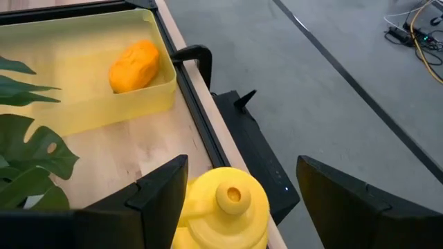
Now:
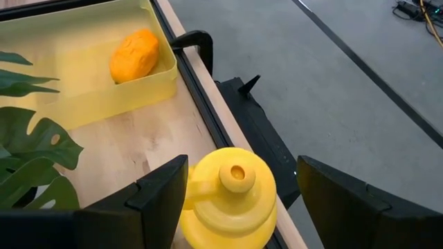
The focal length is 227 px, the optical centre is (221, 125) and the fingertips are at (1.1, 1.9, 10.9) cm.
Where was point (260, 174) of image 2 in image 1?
[255, 197]
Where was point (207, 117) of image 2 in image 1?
[203, 130]
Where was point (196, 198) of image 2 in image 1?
[192, 216]
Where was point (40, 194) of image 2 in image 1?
[33, 204]
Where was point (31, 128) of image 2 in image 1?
[28, 137]
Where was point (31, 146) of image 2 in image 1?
[27, 155]
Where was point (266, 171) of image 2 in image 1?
[261, 194]
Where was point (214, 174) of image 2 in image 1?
[211, 194]
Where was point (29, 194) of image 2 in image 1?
[22, 204]
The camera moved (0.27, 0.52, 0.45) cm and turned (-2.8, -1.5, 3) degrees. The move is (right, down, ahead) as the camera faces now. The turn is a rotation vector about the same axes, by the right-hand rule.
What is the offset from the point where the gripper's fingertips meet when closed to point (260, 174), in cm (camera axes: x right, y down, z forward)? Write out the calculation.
Same point in image 1: (255, 197)
Lens distortion: small
Without the rotation = (255, 197) rotated by (2.8, 1.5, -3) degrees = (264, 183)
Parallax in y = 183 - 174 = 9 px, too small to triangulate
Depth by eye ~ 12.0 cm
Right of the camera = (x - centre x) * depth / focal length = (260 - 221) * 12.0 / 227 = 2.1 cm
Down from the camera = (y - centre y) * depth / focal length = (174 - 125) * 12.0 / 227 = 2.6 cm
Offset = (right, down, depth) - fingertips = (2.1, 2.6, 12.0) - (1.1, 1.9, 10.9) = (1.0, 0.7, 1.1) cm
Between the fingers? maybe
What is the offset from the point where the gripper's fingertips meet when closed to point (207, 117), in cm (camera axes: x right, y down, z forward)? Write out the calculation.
Same point in image 1: (203, 130)
Lens distortion: small
Without the rotation = (203, 130) rotated by (2.8, 1.5, -3) degrees = (209, 120)
Parallax in y = 120 - 117 = 3 px, too small to triangulate
Depth by eye ~ 33.6 cm
Right of the camera = (x - centre x) * depth / focal length = (207 - 221) * 33.6 / 227 = -2.1 cm
Down from the camera = (y - centre y) * depth / focal length = (117 - 125) * 33.6 / 227 = -1.2 cm
Offset = (right, down, depth) - fingertips = (-2.1, -1.2, 33.6) - (1.1, 1.9, 10.9) = (-3.2, -3.1, 22.7) cm
Between the fingers? no
